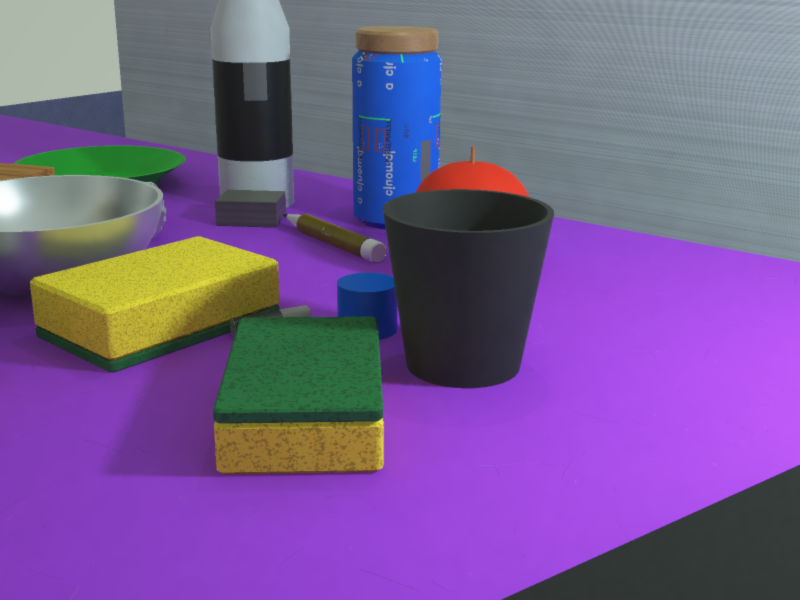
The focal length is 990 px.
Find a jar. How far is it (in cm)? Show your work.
Pixel: (393, 115)
Endpoints: (353, 128), (439, 128)
Span in pixels = 439 - 353 = 86 px
Real span ≈ 6.2 cm
Distance from the camera = focal length × real span / span in pixels = 990 × 6.2 / 86 = 71.4 cm
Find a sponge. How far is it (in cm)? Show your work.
Pixel: (152, 301)
Endpoints: (36, 334), (278, 273)
Span in pixels = √((278 - 36)² + (334 - 273)²) = 250 px
Real span ≈ 13.3 cm
Distance from the camera = focal length × real span / span in pixels = 990 × 13.3 / 250 = 52.7 cm
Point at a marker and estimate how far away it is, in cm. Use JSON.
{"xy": [339, 237], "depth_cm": 68.1}
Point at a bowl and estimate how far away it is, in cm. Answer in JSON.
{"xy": [68, 210], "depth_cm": 66.7}
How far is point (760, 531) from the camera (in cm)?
34.1
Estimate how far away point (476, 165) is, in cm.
61.2
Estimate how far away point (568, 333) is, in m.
0.55
